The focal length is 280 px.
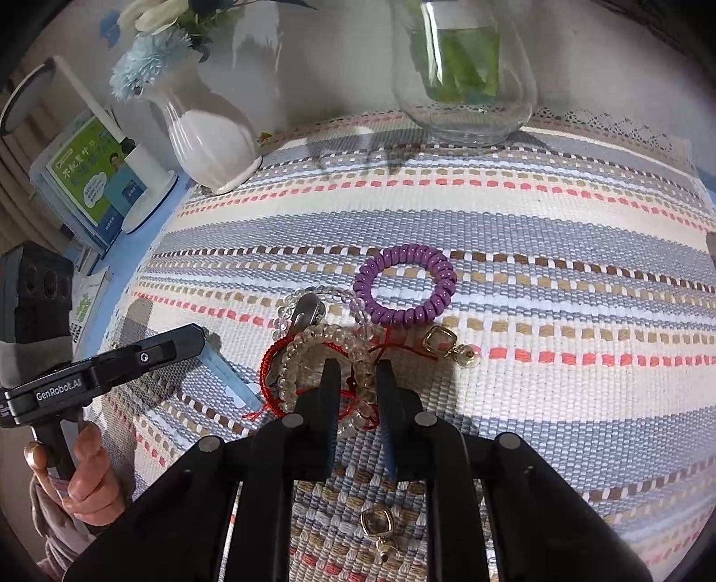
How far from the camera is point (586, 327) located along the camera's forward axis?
0.346 ft

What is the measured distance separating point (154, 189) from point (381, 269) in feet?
1.646

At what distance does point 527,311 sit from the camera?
0.399 ft

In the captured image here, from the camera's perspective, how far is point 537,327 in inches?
4.57

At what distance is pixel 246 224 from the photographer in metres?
0.232

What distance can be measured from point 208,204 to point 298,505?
1.056ft

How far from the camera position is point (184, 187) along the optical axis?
0.377 m

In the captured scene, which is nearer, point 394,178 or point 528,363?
point 528,363

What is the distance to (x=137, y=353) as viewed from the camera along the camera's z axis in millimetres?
116

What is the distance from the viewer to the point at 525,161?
0.173 meters

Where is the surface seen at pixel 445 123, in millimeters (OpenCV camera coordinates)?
(75, -149, 192)

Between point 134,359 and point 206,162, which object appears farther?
point 206,162

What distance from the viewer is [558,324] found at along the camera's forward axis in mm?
112

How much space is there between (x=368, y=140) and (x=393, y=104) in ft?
0.270

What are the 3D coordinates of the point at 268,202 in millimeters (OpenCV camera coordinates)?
(-83, -90, 239)

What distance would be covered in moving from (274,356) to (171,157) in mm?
535

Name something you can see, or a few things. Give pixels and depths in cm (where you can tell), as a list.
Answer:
- silver clip [307,313]: 14.7 cm
- white stand [151,186]: 38.6 cm
- purple coil hair tie [403,315]
- striped woven mat [537,233]: 14.1 cm
- red string bracelet [266,363]
- cream beaded bracelet [309,340]

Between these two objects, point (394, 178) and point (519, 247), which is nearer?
point (519, 247)
